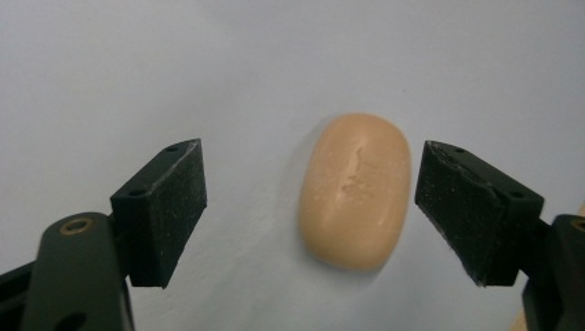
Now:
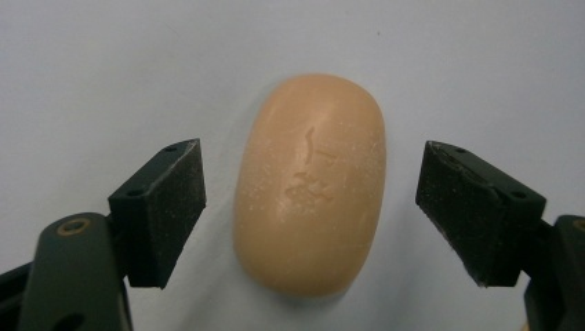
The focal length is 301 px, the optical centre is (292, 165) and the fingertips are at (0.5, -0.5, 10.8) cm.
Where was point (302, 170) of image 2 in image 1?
[354, 175]
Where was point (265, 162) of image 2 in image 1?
[327, 167]
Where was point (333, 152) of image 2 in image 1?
[375, 164]
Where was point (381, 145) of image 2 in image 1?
[408, 164]
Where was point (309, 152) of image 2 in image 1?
[359, 163]
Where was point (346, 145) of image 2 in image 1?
[385, 161]
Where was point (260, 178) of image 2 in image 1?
[323, 178]
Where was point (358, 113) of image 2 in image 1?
[392, 140]
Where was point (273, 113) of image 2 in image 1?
[332, 136]
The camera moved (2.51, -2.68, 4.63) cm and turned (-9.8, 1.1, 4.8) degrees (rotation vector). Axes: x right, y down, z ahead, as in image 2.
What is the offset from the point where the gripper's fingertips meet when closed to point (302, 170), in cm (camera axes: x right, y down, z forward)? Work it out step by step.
In image 1: (354, 175)
Lens distortion: small
With the camera's turn undone = (354, 175) rotated by (9.8, -1.1, -4.8) degrees = (347, 118)
Shift in y = 118 - 170 = -52 px
Pixels from centre = 118 - 165 = -47 px
Depth = (focal length * move down - pixels from centre * move ahead) / shift = (301 * (-2.68) - (-47) * 4.63) / (-52) = (-806.68 - (-217.61)) / (-52) = -589.07 / (-52) = 11.3 cm
Right of the camera = (x - centre x) * depth / focal length = (302 - 292) * 11.3 / 301 = 0.4 cm
Down from the camera = (y - centre y) * depth / focal length = (170 - 165) * 11.3 / 301 = 0.2 cm
From the fingertips = (right, down, depth) - fingertips = (0.4, 0.2, 11.3) - (0.5, -0.5, 10.8) = (-0.1, 0.7, 0.5) cm
Between the fingers? yes
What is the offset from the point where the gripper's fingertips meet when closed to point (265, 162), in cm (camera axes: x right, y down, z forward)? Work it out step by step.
In image 1: (327, 167)
Lens distortion: small
With the camera's turn undone = (327, 167) rotated by (9.8, -1.1, -4.8) degrees = (319, 112)
Shift in x = 319 - 265 = 54 px
Pixels from centre = 319 - 292 = 27 px
Depth = (focal length * move right - pixels from centre * move ahead) / shift = (301 * 2.51 - 27 * 4.63) / 54 = (755.51 - 125.01) / 54 = 630.5 / 54 = 11.7 cm
Right of the camera = (x - centre x) * depth / focal length = (265 - 292) * 11.7 / 301 = -1.0 cm
Down from the camera = (y - centre y) * depth / focal length = (162 - 165) * 11.7 / 301 = -0.1 cm
From the fingertips = (right, down, depth) - fingertips = (-1.0, -0.1, 11.7) - (0.5, -0.5, 10.8) = (-1.5, 0.4, 0.9) cm
Between the fingers? maybe
